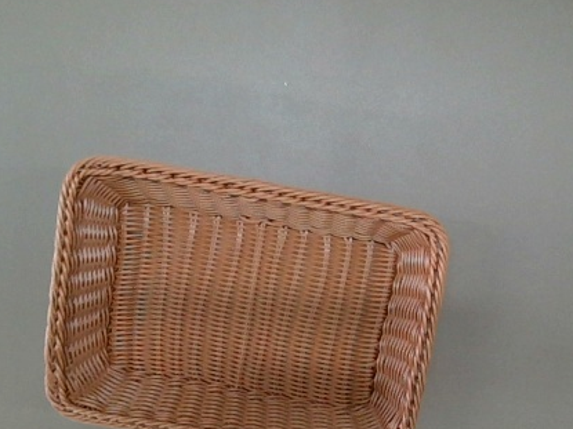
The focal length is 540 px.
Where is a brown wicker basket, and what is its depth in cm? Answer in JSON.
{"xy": [245, 313], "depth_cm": 53.7}
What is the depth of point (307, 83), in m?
0.511
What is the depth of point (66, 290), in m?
0.477
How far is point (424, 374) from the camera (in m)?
0.488
